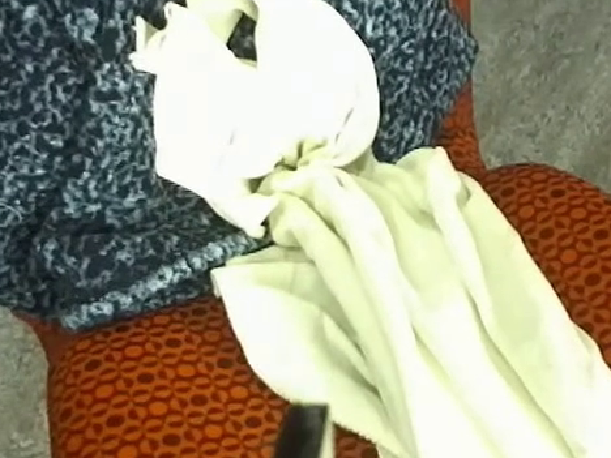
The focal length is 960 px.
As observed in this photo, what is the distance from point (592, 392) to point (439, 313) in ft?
0.392

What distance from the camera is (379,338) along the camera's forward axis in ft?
2.140

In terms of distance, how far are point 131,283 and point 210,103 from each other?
0.145 meters

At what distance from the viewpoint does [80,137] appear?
2.277ft

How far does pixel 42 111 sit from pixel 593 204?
41.4cm

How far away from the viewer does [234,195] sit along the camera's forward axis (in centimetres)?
75.5

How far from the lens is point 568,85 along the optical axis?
1.570m

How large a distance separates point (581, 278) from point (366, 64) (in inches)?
9.53

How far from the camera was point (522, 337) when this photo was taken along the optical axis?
2.089 ft

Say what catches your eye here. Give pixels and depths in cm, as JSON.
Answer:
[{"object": "dark speckled cloth", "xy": [4, 142], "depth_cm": 69.8}]

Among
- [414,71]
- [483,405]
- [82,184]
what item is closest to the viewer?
[483,405]

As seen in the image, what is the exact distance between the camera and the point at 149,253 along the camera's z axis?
71.3 cm

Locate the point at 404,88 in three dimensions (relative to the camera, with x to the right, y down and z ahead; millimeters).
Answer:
(85, -120, 826)

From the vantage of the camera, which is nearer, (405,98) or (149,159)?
(149,159)

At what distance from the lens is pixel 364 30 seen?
0.774m

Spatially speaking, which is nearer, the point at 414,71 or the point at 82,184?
the point at 82,184

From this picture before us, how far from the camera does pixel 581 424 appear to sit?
0.596m

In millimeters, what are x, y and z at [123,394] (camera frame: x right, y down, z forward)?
(-124, 115, 666)
